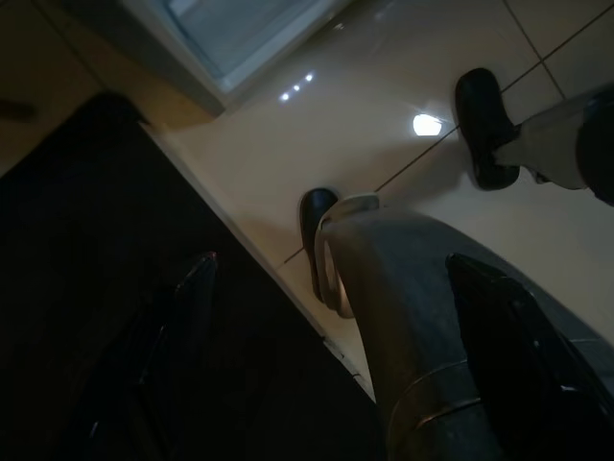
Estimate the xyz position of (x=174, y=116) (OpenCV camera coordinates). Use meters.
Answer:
(-0.207, -0.178, 0.596)

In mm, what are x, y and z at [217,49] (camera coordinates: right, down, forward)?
(-115, -233, 488)

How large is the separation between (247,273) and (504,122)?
0.466 metres

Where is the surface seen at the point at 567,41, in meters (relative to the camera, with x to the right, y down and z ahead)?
(0.406, -0.296, 0.592)

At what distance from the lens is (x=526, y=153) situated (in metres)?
0.454

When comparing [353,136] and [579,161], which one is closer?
[579,161]

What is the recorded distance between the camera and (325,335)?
25.88 inches

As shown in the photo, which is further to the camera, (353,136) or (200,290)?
(353,136)

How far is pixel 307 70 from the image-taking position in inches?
23.10

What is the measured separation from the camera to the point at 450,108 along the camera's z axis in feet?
1.994

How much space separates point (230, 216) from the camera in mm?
627

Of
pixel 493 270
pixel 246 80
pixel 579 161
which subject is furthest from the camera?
pixel 246 80

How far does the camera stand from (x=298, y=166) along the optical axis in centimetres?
61.6

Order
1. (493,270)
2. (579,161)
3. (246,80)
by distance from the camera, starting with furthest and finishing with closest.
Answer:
(246,80), (579,161), (493,270)

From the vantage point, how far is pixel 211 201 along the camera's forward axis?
62.0cm

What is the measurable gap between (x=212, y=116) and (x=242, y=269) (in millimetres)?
246

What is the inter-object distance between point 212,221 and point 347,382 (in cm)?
35.6

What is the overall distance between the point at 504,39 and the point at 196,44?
46.6cm

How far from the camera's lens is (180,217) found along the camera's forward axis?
0.613 meters

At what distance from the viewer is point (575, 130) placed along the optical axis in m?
0.342

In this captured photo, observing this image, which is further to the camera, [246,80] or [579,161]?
[246,80]

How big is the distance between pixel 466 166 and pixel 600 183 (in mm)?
317

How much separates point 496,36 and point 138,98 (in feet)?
1.850
